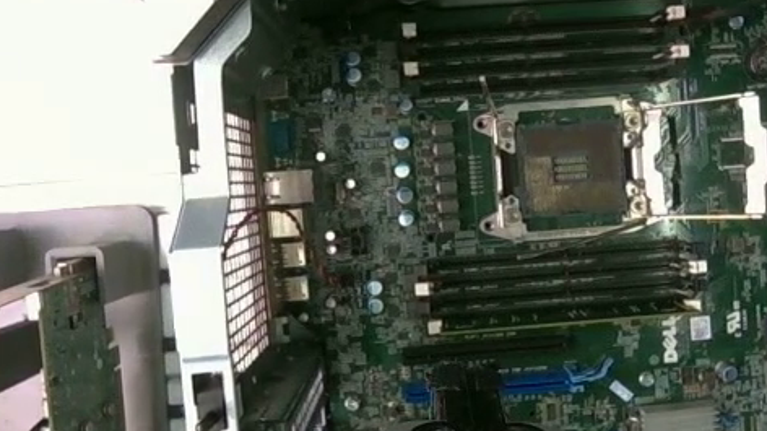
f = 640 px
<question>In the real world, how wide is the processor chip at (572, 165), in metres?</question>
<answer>It measures about 0.057 m.</answer>
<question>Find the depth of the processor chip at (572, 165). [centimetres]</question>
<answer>It's 35.2 cm away.</answer>
